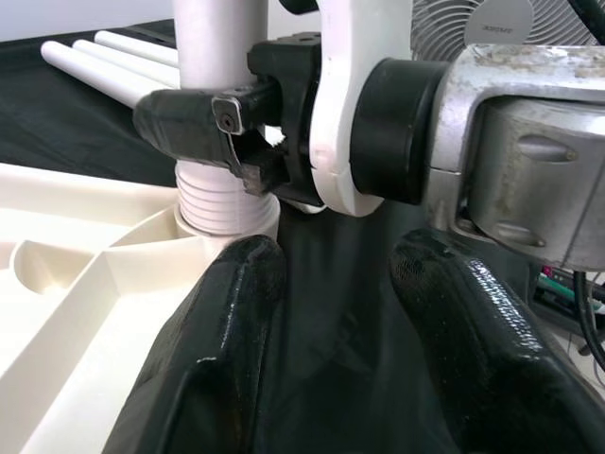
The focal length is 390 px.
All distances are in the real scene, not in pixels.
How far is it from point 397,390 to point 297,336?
0.054 m

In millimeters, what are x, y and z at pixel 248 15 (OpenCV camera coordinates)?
(-21, -74, 135)

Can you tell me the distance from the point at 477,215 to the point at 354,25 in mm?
59

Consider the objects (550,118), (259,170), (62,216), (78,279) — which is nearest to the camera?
(550,118)

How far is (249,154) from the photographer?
0.406 feet

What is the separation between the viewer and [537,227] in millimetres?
90

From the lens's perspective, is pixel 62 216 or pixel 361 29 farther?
pixel 62 216

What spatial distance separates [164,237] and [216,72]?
105mm

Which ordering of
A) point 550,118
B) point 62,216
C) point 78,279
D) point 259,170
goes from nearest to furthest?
point 550,118 → point 259,170 → point 78,279 → point 62,216

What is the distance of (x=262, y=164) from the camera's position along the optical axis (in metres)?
0.120

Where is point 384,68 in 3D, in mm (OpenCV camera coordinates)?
(21, -44, 107)

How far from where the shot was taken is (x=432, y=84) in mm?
99

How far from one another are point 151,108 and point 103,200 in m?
0.112

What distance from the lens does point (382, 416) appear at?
167 millimetres

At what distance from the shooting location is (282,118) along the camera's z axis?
119mm

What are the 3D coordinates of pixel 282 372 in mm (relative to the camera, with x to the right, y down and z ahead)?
(-12, 69, 180)

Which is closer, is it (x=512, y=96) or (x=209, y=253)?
(x=512, y=96)

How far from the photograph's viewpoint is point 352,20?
98 millimetres

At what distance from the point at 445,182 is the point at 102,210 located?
0.208 meters

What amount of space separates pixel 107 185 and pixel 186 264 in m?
0.081

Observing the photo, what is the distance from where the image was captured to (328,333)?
0.201m

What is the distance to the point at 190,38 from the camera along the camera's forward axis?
139 millimetres

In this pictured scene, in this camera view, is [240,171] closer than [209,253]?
Yes
